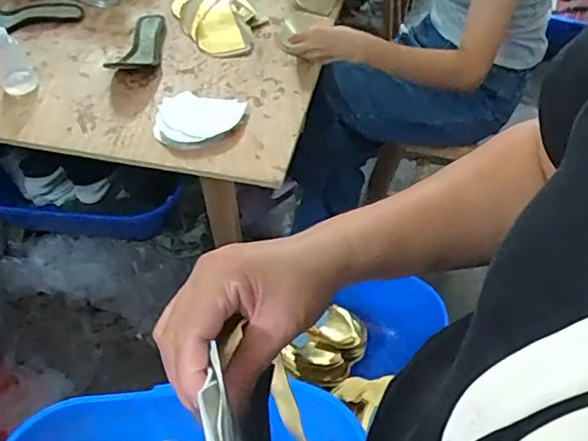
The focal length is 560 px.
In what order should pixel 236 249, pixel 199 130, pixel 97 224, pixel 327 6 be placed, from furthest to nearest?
1. pixel 97 224
2. pixel 327 6
3. pixel 199 130
4. pixel 236 249

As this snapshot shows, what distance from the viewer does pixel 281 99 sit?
104.4 cm

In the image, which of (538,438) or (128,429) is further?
(128,429)

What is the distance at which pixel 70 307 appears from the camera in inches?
62.90

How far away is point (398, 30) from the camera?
2.348 m

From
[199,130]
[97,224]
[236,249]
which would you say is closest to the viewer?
[236,249]

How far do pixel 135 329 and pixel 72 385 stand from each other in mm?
217

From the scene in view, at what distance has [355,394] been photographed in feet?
4.021

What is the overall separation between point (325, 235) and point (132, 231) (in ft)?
4.214

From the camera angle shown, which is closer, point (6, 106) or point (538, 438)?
point (538, 438)

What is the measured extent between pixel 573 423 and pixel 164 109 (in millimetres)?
923

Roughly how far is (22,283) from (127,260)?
344mm

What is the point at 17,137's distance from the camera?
977 mm

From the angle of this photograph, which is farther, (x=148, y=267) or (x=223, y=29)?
(x=148, y=267)

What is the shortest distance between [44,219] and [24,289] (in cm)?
33.5

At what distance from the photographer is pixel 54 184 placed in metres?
1.583

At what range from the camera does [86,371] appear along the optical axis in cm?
139.9

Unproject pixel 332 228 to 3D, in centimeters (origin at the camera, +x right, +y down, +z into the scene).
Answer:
(2.4, 0.6, 35.5)

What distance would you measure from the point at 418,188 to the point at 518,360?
224 millimetres

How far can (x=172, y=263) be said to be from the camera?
4.910 ft

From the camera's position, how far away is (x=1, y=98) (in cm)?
103.5

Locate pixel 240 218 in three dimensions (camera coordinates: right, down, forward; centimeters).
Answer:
(-14.3, -0.4, 148.3)

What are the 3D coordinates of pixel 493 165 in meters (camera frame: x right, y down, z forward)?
(0.140, -0.038, 0.398)
